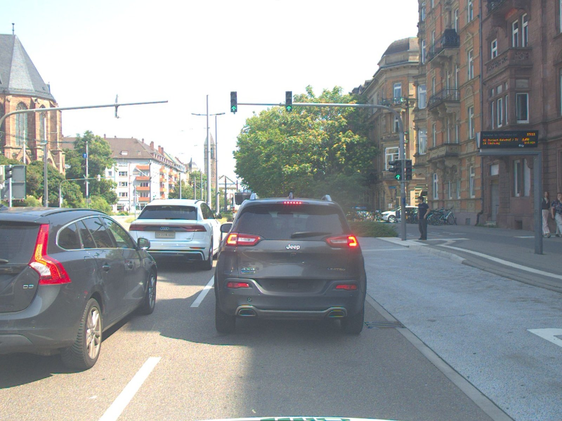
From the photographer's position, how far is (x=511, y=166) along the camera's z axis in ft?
101

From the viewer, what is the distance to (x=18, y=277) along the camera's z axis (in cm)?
476

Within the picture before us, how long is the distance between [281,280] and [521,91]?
25.8m

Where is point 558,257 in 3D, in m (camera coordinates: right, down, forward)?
(7.19, 1.16, 14.78)

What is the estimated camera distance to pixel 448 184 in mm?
42575

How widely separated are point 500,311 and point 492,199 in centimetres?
2853

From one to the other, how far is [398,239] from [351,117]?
46272mm

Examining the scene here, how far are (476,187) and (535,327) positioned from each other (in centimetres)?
3081

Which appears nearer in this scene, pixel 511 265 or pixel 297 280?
pixel 297 280

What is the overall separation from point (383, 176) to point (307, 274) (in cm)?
5673

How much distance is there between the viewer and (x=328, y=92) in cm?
6876

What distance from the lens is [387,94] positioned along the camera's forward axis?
206 ft

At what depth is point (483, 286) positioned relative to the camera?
1026cm

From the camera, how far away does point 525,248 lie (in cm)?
1767

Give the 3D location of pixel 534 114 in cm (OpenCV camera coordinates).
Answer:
(1250, -450, 2805)

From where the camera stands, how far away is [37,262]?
4643mm

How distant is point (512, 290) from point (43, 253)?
7.95 meters

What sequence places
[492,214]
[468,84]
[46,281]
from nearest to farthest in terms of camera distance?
[46,281] < [492,214] < [468,84]

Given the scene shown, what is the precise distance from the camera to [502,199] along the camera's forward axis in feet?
105

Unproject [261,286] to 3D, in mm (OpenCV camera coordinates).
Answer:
(-211, 806, 6273)

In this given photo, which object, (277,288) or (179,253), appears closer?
(277,288)

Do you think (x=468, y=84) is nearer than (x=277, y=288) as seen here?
No

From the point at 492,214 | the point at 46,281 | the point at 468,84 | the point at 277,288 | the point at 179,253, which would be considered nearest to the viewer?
the point at 46,281
